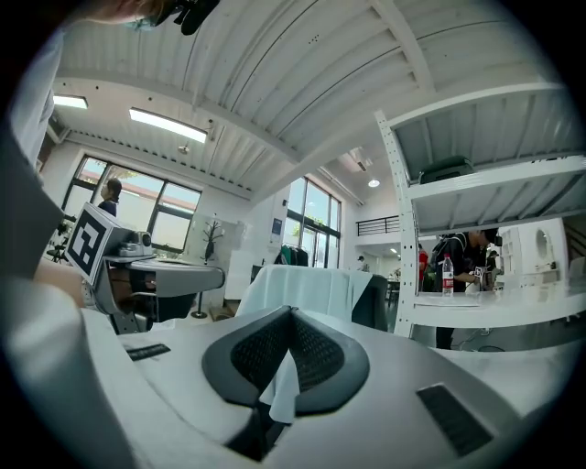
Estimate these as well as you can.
So is the surface at [194, 187] further from the camera than 20 ft, would you say? Return a boolean.
false
Which object lies further away from the lens, the surface at [246, 257] or the surface at [324, 205]?
the surface at [324, 205]
From the camera's point of view, is the surface at [328, 244] or the surface at [189, 286] farther away?
the surface at [328, 244]
Can you tell how far the surface at [274, 154] is from the camera? [feet]
7.0 ft
what is distance between the surface at [194, 187] and the surface at [274, 154]
[feet]
7.1 ft
Check whether the distance from the camera to the surface at [313, 239] is below 7 ft. Return a boolean.
false
